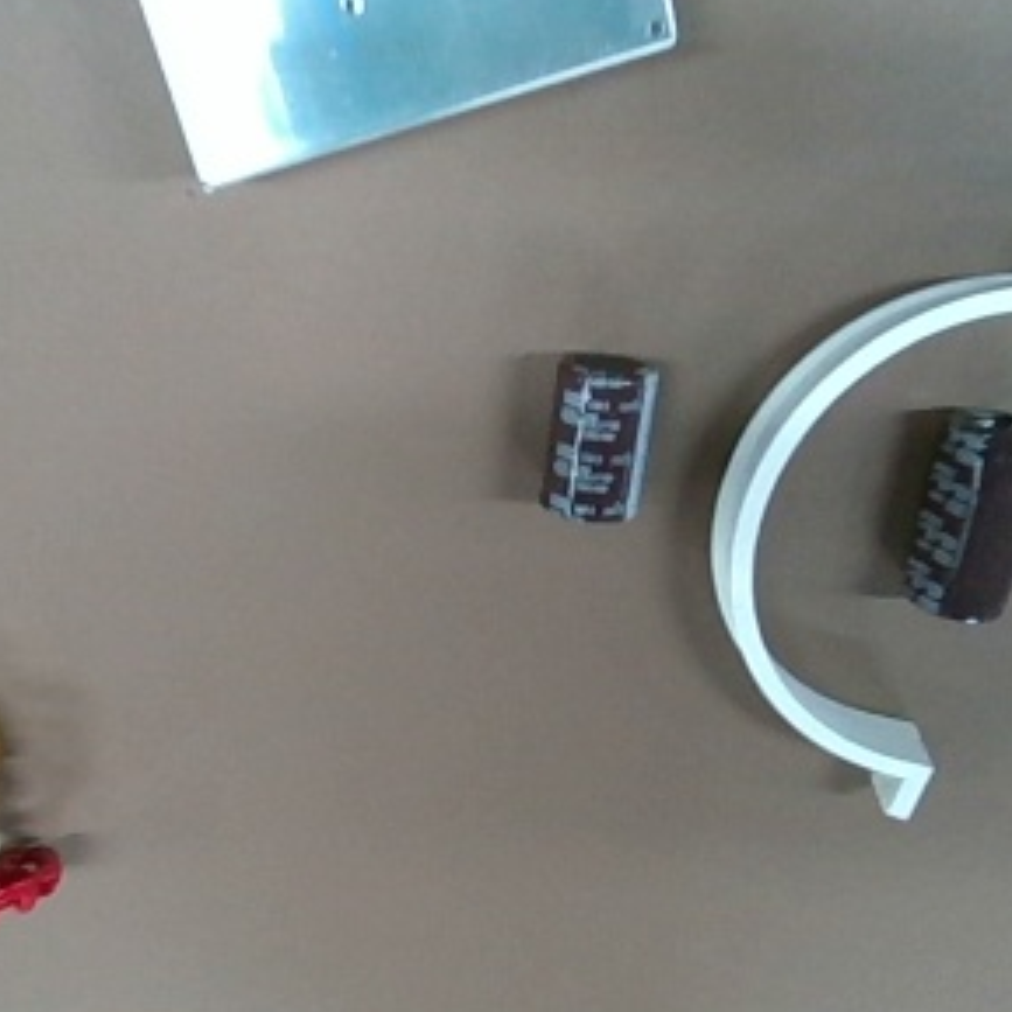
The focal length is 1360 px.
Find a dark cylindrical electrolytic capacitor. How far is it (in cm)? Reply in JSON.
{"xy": [604, 397], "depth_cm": 39.5}
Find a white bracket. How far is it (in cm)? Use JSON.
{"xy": [866, 740], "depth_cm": 44.6}
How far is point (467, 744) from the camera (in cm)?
47.7
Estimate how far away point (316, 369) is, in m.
0.42
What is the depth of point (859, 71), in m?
0.39
